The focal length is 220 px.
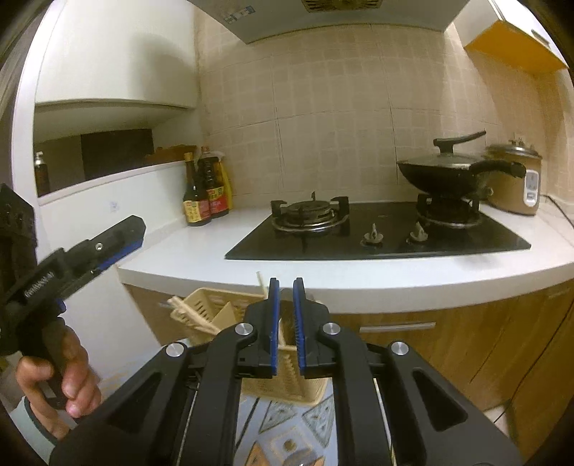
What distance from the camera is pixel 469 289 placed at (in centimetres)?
25.6

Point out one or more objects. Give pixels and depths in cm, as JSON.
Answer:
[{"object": "wall tiles", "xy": [323, 118], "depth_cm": 75.5}]

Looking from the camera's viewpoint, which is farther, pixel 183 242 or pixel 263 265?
pixel 183 242

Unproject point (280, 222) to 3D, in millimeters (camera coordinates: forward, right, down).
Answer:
(622, -15, -30)

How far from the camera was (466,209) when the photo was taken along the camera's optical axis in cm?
42.8

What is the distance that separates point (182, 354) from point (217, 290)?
0.786ft

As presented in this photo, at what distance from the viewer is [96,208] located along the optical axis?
0.431 meters

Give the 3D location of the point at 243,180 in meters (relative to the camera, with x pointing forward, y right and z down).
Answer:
(0.931, -0.182, -0.231)

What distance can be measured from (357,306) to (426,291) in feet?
0.372

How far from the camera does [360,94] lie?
68.0cm

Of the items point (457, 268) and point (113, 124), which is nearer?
point (457, 268)

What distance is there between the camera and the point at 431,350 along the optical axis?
1.093 ft

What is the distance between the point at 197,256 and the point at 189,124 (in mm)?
714

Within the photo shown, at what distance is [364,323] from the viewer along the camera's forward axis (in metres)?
0.338

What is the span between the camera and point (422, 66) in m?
0.553

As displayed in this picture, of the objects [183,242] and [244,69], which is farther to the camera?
[244,69]

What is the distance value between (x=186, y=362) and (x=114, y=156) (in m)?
1.082

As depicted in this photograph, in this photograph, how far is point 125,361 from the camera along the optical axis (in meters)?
0.453
